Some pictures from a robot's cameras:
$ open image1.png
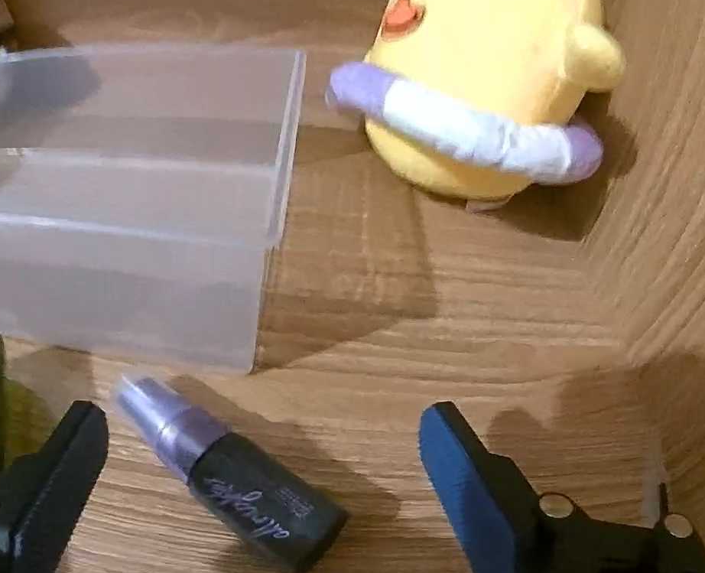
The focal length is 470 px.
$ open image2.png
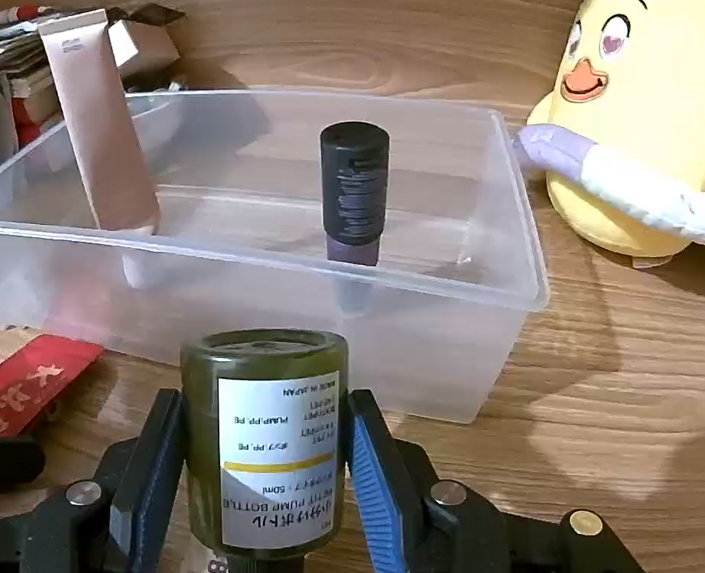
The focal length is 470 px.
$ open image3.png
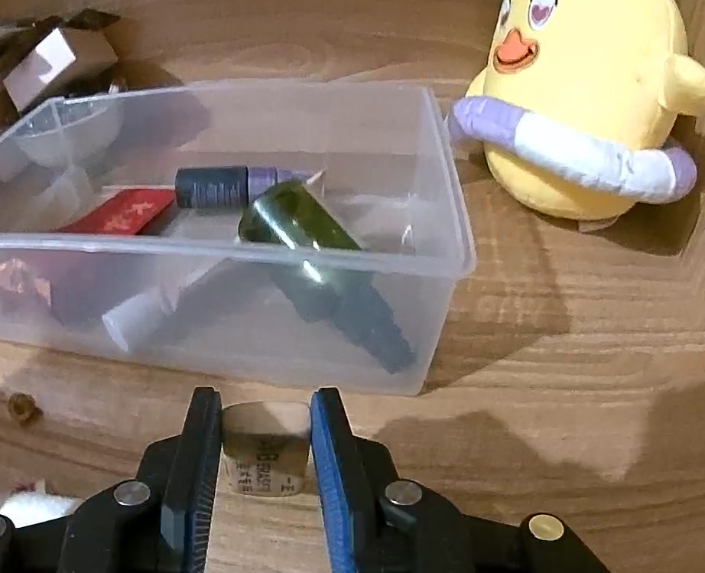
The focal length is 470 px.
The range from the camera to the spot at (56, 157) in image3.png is 27.5 cm.
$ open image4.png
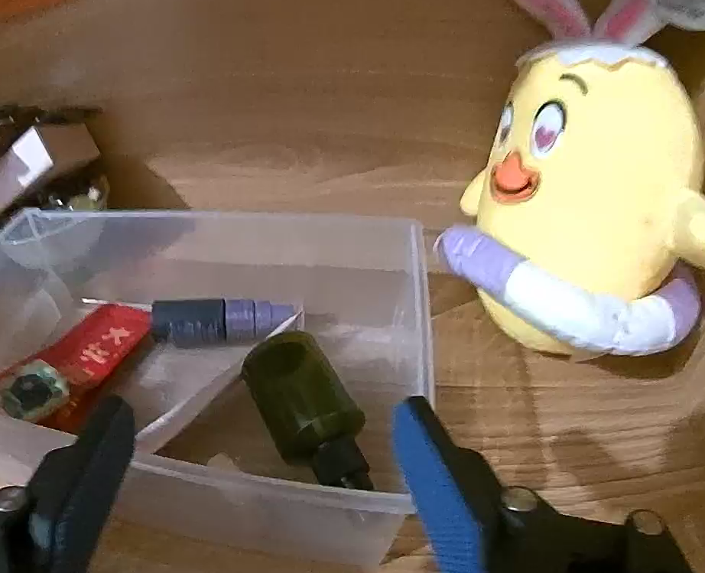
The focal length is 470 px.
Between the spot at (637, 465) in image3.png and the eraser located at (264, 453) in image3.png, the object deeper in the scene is the spot at (637, 465) in image3.png.
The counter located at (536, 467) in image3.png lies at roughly 16.8 cm from the camera.
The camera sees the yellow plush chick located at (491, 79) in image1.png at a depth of 19.8 cm.
